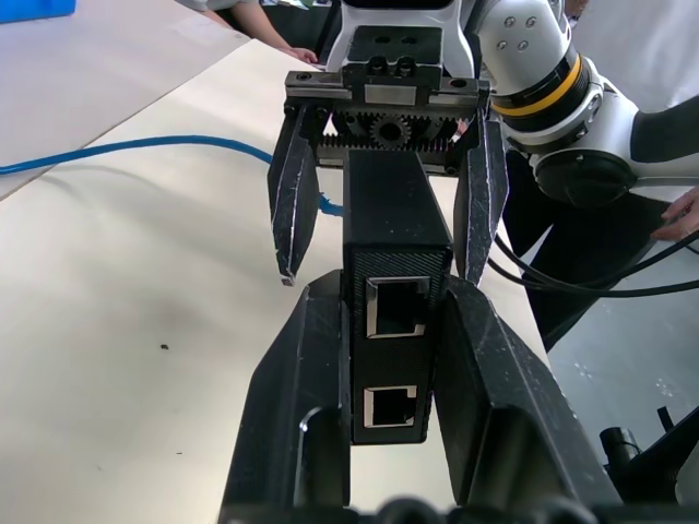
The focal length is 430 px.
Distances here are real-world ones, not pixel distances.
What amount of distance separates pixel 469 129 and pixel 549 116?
140mm

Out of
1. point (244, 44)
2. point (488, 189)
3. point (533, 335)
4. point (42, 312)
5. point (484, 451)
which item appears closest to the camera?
point (484, 451)

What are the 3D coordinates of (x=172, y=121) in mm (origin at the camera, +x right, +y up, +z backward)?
(-157, 126, -378)

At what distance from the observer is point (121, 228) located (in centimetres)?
26.4

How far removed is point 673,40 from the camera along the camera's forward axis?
694mm

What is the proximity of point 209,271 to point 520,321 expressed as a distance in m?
0.250

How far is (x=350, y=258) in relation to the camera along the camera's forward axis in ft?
0.256

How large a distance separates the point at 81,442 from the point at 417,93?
0.618 feet

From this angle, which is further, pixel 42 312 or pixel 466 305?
pixel 42 312

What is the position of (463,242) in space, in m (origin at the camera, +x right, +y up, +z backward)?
(0.034, 0.006, -0.130)

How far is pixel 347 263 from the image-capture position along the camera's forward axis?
3.11 inches

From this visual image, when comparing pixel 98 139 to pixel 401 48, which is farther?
pixel 98 139

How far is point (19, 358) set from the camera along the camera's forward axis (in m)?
0.186

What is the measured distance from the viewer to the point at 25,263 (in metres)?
0.221

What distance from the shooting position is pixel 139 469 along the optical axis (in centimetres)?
17.2

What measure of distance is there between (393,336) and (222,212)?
25.4 centimetres

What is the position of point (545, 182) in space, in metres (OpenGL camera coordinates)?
(0.142, 0.059, -0.311)

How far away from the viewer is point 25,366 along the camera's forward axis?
18.5cm

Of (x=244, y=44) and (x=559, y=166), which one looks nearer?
(x=559, y=166)

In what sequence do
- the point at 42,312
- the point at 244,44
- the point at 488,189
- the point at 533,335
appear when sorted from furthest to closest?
the point at 244,44, the point at 533,335, the point at 42,312, the point at 488,189

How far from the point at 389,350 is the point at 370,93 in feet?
0.340

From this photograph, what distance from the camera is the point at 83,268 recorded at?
0.233 m

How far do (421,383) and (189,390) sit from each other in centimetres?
15.2
